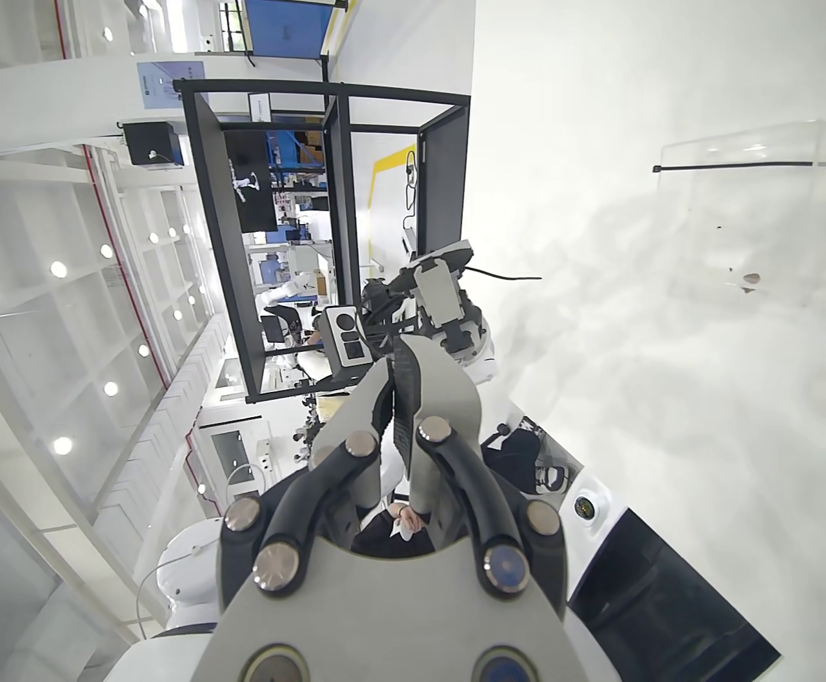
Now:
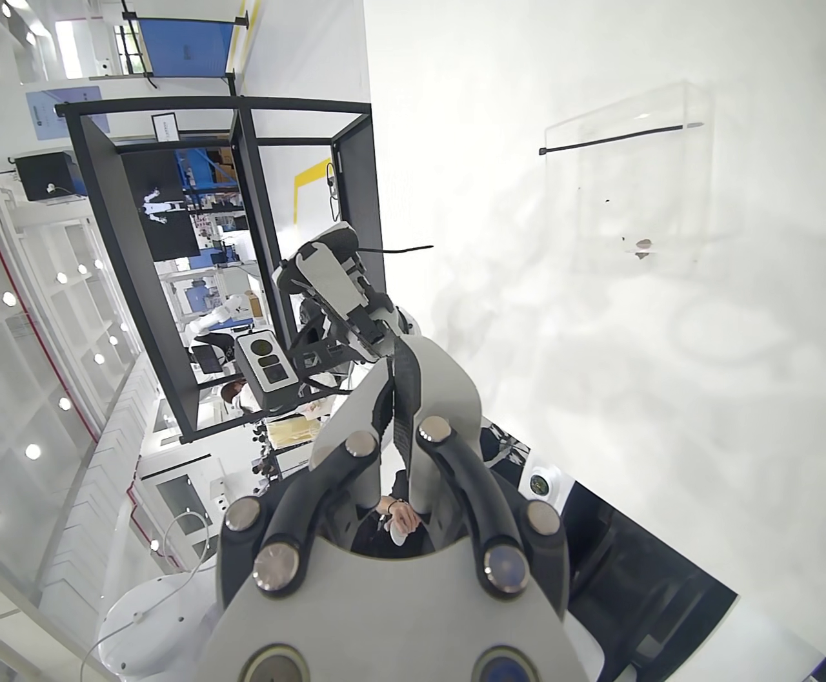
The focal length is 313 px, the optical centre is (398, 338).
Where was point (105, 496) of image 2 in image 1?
[166, 438]
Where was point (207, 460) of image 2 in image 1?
[258, 421]
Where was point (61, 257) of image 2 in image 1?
[155, 219]
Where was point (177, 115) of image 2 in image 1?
[272, 95]
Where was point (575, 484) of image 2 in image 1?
[627, 512]
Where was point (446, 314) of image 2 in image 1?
[516, 319]
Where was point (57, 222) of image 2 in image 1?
[154, 186]
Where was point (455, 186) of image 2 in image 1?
[547, 192]
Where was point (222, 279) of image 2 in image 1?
[294, 255]
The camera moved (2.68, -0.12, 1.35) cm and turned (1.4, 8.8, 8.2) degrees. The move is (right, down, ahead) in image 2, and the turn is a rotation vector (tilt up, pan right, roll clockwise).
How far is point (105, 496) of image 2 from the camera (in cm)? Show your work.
Same point in image 1: (166, 438)
Lens distortion: too large to triangulate
Depth by eye ≈ 309.8 cm
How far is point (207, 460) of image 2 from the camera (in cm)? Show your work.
Same point in image 1: (258, 421)
Lens distortion: small
Without the rotation = (258, 421) rotated by (-1.4, -8.8, -8.2) degrees = (210, 461)
Shift in x = 210 − 207 = 3 px, too small to triangulate
Depth by eye ≈ 413.5 cm
